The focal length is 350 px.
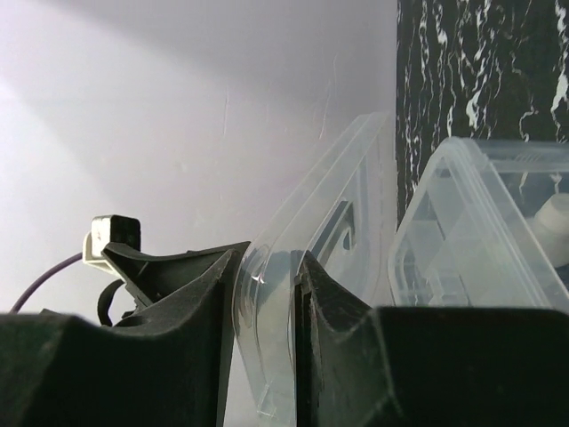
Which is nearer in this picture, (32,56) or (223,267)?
(223,267)

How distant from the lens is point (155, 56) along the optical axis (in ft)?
2.186

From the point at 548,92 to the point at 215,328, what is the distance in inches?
13.51

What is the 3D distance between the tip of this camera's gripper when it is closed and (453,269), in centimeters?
13.0

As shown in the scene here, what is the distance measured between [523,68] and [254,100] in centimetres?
46.3

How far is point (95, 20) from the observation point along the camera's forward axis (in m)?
0.656

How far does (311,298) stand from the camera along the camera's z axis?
0.304 feet

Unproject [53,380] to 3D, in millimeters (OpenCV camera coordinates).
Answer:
(-20, 14, 30)

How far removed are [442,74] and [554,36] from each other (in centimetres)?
19.3

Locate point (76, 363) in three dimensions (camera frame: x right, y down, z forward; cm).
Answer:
(-2.0, 1.4, 3.3)

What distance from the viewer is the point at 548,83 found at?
0.293 m

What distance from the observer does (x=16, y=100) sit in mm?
668

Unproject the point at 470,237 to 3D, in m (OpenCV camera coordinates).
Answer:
(0.101, 0.011, 0.189)

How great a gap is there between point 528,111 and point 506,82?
48 millimetres

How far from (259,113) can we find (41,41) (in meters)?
0.434

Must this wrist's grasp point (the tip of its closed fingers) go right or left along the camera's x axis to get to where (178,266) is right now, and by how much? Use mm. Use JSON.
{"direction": "left", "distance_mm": 73}

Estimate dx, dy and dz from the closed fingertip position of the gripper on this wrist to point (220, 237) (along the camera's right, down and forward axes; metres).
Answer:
(-0.121, 0.024, 0.556)

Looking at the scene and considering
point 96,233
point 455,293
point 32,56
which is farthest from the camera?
point 32,56

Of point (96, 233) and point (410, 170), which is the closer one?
point (96, 233)

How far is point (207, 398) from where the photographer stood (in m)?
0.077

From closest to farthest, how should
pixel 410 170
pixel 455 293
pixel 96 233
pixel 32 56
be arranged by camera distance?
pixel 455 293, pixel 96 233, pixel 410 170, pixel 32 56

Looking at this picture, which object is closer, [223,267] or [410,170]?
[223,267]

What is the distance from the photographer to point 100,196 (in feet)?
2.265

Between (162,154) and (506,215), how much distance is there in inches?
24.97

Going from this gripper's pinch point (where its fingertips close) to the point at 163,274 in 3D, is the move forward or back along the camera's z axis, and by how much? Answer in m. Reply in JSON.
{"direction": "forward", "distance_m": 0.116}

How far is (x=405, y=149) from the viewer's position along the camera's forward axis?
61.1 centimetres

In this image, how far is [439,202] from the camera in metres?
0.224
